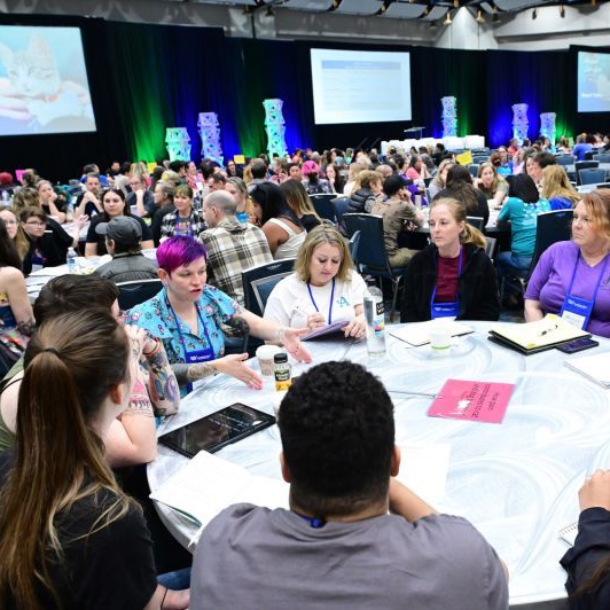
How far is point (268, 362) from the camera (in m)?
2.245
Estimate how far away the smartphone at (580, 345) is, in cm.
232.0
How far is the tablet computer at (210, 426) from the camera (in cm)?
183.6
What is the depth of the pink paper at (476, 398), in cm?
193.5
